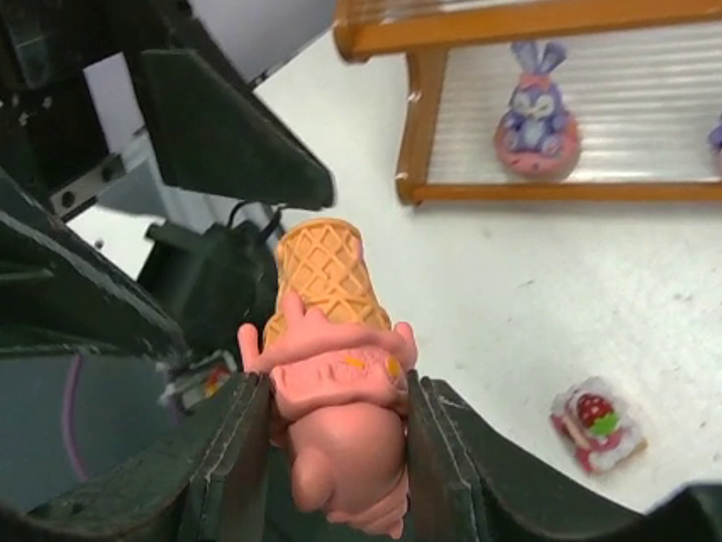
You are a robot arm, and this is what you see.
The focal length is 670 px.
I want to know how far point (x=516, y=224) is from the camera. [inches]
It's 20.1 inches away.
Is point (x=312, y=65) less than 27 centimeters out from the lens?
No.
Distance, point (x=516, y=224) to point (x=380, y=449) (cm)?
Close to 40.0 centimeters.
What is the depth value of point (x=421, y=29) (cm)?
40.7 centimeters from the camera.
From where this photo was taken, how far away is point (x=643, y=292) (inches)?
Somewhere near 18.0 inches.
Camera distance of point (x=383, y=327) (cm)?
15.4 centimeters, roughly.
